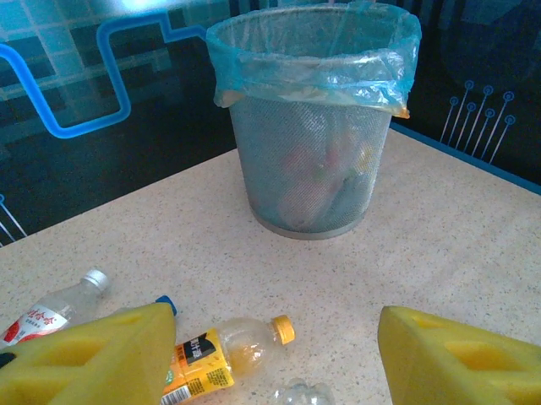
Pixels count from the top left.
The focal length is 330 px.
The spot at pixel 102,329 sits 73 millimetres from the camera.
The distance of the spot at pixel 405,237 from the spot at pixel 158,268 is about 384 millimetres.
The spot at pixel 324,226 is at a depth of 509 millimetres.
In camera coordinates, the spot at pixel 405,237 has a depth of 515 millimetres.
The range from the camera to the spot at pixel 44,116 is 495 millimetres.
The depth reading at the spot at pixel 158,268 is 496 millimetres.
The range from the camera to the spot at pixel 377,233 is 524 millimetres.
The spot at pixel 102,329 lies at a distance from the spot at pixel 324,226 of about 452 millimetres.
